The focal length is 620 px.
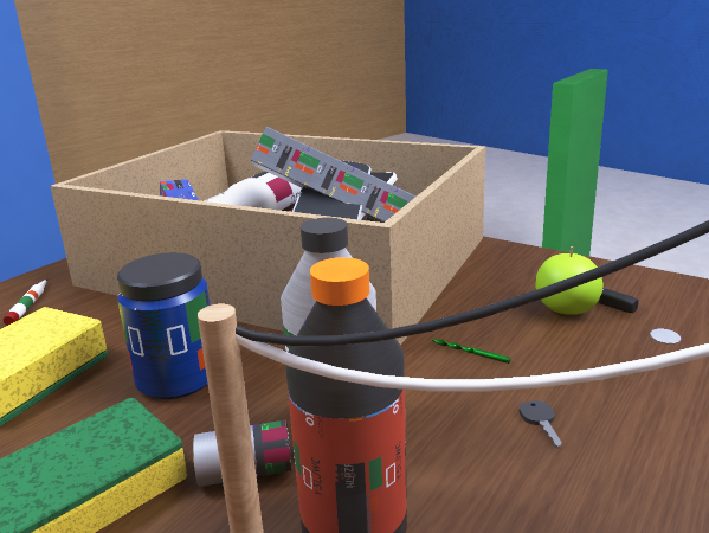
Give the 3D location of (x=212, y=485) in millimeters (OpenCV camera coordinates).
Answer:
(-94, 144, 420)

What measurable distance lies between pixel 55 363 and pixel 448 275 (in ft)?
1.278

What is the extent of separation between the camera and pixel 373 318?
12.66 inches

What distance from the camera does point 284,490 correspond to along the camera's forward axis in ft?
1.351

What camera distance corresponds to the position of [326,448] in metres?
0.325

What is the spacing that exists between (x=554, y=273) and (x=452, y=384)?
378 millimetres

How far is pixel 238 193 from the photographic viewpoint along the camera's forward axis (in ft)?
2.322

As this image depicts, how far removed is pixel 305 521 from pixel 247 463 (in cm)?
13.0

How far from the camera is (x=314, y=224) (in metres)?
0.398

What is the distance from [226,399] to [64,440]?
0.796 feet

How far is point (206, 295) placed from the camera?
1.649 feet

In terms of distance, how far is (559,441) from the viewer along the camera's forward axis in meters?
0.438

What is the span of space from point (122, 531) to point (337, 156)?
1.829ft

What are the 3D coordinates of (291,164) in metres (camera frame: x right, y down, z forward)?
(-0.066, -0.108, 0.650)

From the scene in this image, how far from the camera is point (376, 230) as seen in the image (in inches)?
20.18

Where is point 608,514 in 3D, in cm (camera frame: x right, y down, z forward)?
(15.3, 14.8, 38.2)

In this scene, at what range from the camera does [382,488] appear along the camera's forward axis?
13.40 inches
